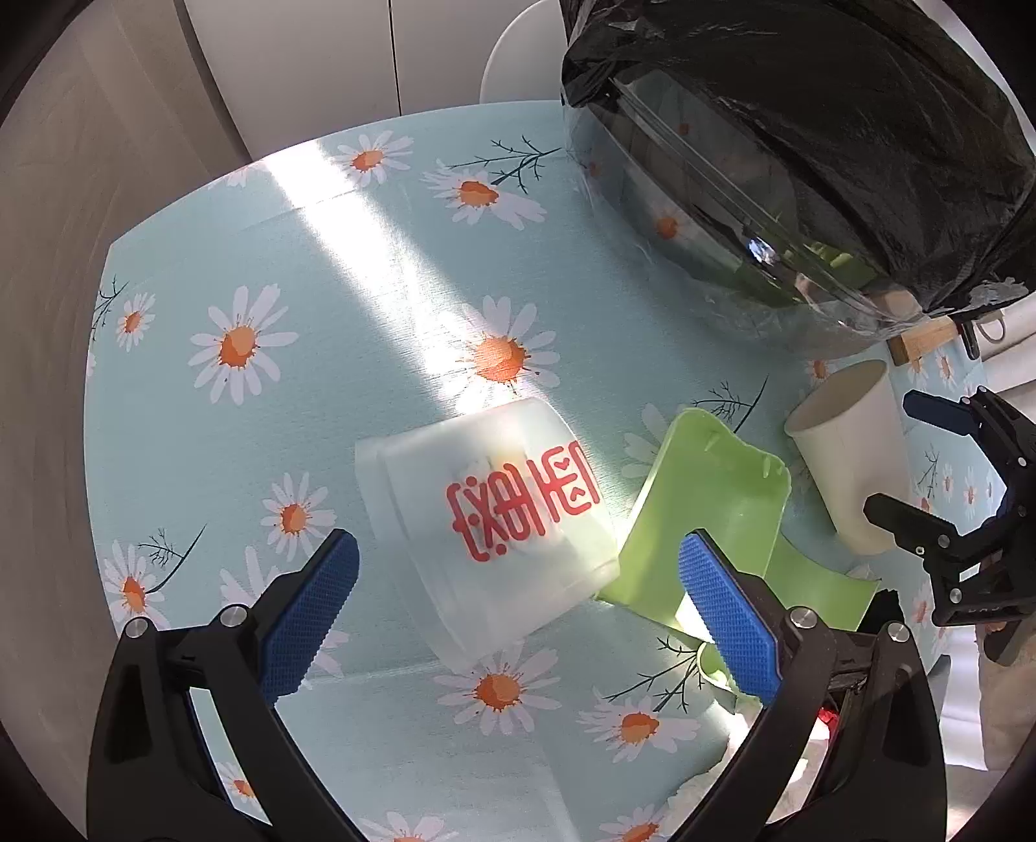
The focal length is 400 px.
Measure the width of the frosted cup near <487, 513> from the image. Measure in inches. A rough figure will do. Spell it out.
two inches
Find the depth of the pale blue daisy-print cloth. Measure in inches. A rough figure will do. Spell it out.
seven inches
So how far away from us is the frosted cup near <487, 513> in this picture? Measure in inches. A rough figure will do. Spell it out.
four inches
